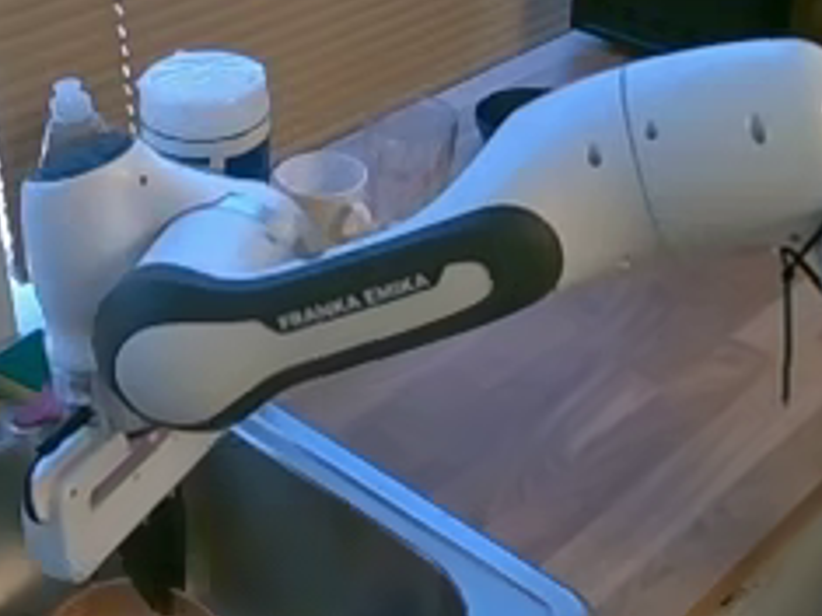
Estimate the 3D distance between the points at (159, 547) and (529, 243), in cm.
39.4
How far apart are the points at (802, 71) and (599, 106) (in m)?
0.10
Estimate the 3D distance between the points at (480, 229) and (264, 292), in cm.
11.9
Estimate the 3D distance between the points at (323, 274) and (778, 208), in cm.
23.7
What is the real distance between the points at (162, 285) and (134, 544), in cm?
28.0
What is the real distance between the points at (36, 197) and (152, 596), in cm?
32.2
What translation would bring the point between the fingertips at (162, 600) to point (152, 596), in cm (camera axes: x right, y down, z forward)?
-0.6, -0.6, -1.3
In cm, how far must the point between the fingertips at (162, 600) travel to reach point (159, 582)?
3.6
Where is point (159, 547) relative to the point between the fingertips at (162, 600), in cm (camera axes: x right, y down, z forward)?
0.2, -4.6, -3.6
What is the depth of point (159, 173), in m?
0.84
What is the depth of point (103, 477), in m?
0.89
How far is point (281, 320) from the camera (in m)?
0.74
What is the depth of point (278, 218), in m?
0.84
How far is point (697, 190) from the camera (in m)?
0.72
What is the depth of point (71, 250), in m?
0.83
